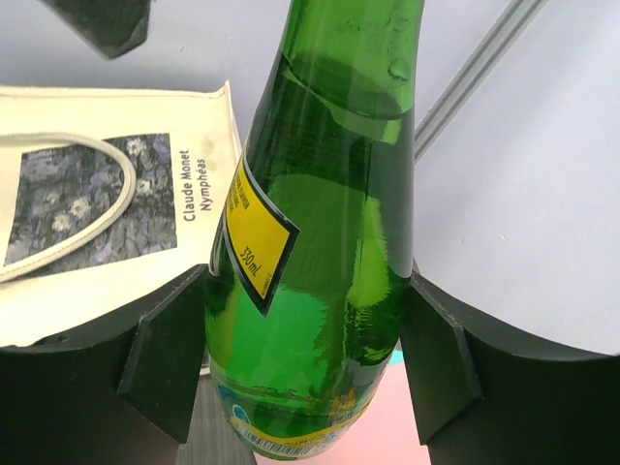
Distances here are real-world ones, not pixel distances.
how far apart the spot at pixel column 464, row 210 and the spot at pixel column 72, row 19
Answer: 60.3 centimeters.
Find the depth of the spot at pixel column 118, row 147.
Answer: 43.9 centimeters.
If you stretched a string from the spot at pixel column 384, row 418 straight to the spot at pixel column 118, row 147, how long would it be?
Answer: 46.1 centimeters.
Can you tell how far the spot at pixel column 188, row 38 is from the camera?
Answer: 50.0 centimeters.
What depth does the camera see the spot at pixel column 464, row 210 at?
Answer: 61.2 centimeters.
